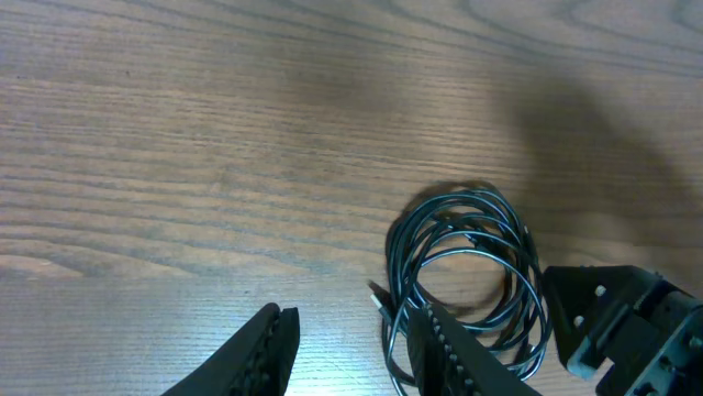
Any idea how far the surface at column 122, row 152 is from the surface at column 511, row 145? Use m. Use a full sentence.
Between the surface at column 122, row 152 and the surface at column 511, row 145, the distance is 0.321 m.

Any idea how far the surface at column 394, row 321 is from the surface at column 154, row 327? Use m. Use a full sentence.
Between the surface at column 394, row 321 and the surface at column 154, row 327, the distance is 0.177 m.

Any idea how far the surface at column 354, row 121 is from the surface at column 356, row 321? Use m. Use a full sentence.
Between the surface at column 354, row 121 and the surface at column 356, row 321, the distance is 0.163 m.

distance camera the surface at column 354, row 121
Use m. Use a full sentence.
In camera coordinates, the surface at column 354, row 121 has a depth of 0.299 m.

Tell me how far into the scene the surface at column 154, row 327 sits, measured from the camera. Use m. Use a full sentence.
The camera sees the surface at column 154, row 327 at a depth of 0.258 m.

From where the camera sits, does the surface at column 511, row 145 lie nearer than the surface at column 122, row 152?
no

